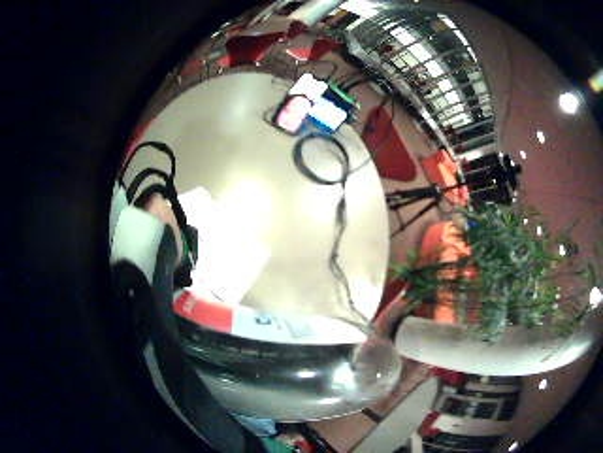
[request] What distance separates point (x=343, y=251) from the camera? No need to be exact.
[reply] Maybe 34 centimeters.
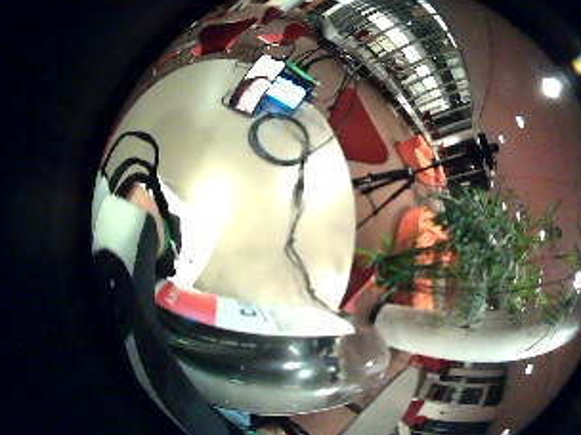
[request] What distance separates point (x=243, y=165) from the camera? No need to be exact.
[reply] Maybe 30 centimeters.
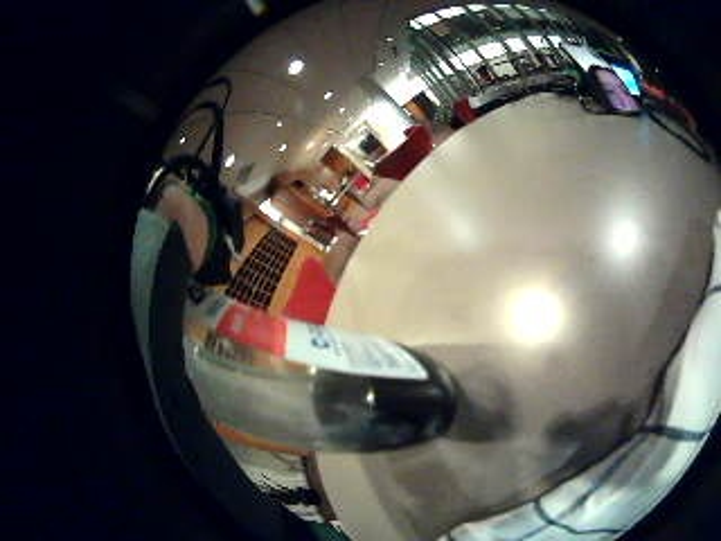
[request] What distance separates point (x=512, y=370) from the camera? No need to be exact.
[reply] Maybe 7 centimeters.
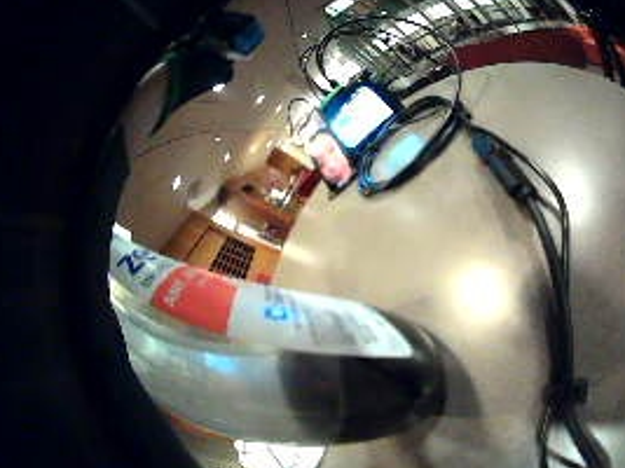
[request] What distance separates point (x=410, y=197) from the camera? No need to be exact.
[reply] Maybe 13 centimeters.
